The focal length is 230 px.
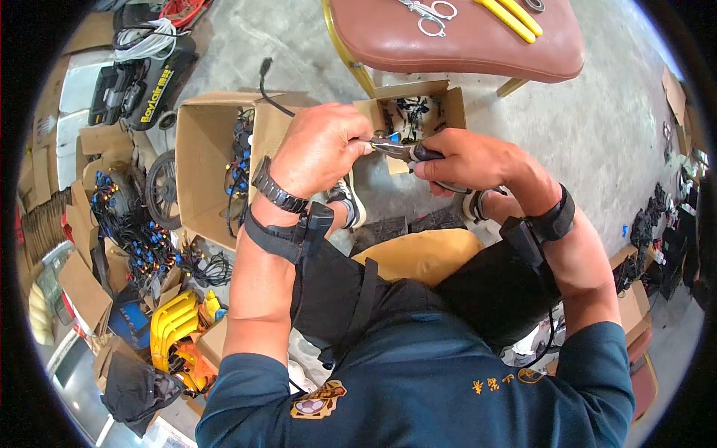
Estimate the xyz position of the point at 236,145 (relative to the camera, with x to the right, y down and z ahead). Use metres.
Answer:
(-0.486, -0.315, 0.735)

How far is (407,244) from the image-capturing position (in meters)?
0.505

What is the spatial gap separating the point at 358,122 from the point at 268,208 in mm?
126

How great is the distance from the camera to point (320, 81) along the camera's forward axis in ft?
2.048

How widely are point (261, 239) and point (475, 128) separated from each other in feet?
2.264

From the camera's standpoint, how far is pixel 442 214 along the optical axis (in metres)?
0.685

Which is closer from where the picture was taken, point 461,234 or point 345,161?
point 345,161

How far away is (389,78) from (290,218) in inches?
23.48

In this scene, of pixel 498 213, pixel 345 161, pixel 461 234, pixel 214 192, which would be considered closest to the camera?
pixel 345 161

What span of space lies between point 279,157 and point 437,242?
0.368 m

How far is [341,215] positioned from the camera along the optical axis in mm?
645

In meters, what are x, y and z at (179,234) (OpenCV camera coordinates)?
(-0.913, 0.031, 0.865)

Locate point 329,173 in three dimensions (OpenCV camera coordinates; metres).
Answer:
(-0.034, -0.053, 0.217)

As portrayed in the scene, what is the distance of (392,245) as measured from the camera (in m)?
0.521

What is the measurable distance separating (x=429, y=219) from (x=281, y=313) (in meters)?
0.540

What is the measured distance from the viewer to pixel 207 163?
0.630 metres

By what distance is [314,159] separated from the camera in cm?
20.3

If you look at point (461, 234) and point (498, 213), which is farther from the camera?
point (498, 213)

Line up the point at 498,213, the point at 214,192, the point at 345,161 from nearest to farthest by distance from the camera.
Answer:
the point at 345,161, the point at 498,213, the point at 214,192

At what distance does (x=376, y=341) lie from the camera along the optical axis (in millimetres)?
323

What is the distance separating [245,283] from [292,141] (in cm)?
17.7

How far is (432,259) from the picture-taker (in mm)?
466
